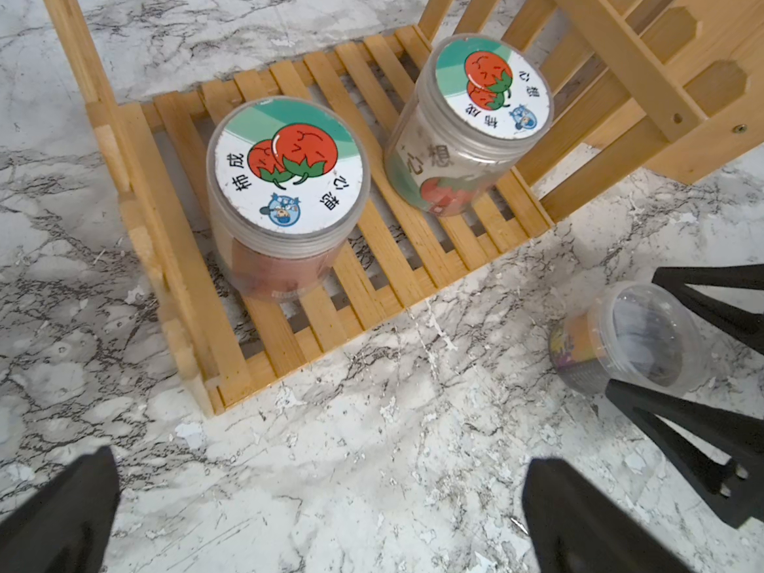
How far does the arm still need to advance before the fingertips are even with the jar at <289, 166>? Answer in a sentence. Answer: Measured along the approach axis, the fingertips are short of the jar at <289, 166> by 14.7 cm.
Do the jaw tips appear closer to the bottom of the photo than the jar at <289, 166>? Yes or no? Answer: Yes.
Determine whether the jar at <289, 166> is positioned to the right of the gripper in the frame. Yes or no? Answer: No.
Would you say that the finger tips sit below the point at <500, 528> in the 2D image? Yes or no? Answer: No.
